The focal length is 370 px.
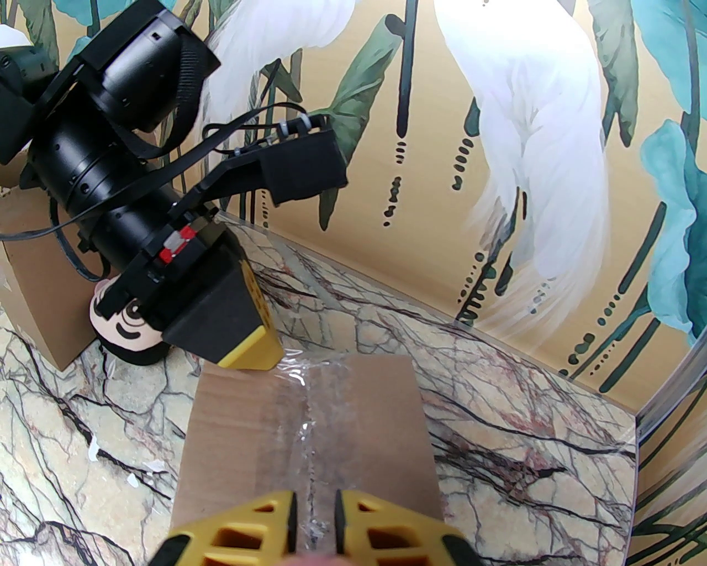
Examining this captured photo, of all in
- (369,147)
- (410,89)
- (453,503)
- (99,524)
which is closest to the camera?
(99,524)

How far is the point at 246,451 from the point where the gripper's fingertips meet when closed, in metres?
0.101

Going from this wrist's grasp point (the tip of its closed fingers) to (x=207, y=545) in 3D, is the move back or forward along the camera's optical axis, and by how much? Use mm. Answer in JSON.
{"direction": "back", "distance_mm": 33}

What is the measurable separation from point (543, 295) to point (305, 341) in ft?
1.113

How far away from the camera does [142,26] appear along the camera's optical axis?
136 mm

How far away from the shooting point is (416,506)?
0.152 metres

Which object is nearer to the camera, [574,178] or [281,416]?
[281,416]

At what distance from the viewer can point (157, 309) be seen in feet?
0.624

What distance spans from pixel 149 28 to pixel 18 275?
27.3cm

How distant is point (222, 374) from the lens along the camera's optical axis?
8.34 inches

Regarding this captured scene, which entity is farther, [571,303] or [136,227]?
[571,303]

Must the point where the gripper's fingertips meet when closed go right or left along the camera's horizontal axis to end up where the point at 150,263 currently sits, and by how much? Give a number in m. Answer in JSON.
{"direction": "left", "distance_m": 0.079}

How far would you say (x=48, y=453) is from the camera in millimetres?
276

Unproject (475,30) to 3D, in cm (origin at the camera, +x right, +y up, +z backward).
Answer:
(19.3, 31.3, -33.3)

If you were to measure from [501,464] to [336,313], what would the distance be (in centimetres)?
29.8

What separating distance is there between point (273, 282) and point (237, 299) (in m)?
0.354

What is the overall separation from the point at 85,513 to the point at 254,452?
23.7cm

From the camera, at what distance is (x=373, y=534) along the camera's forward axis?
0.063 m

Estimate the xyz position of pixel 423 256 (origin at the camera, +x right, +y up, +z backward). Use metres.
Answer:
(0.156, 0.045, -0.536)

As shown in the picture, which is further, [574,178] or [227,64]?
[227,64]

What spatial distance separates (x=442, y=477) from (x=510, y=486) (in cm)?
8.6

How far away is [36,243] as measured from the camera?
280 mm

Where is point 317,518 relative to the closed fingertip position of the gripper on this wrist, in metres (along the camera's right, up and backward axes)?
(-0.002, -0.060, -0.059)

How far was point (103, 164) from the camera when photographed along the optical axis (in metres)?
0.162

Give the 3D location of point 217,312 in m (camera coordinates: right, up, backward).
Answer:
(-0.053, -0.014, -0.191)

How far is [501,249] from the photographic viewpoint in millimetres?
461

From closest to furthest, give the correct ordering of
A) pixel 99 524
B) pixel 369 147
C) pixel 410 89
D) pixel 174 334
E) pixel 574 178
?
pixel 174 334, pixel 99 524, pixel 574 178, pixel 410 89, pixel 369 147
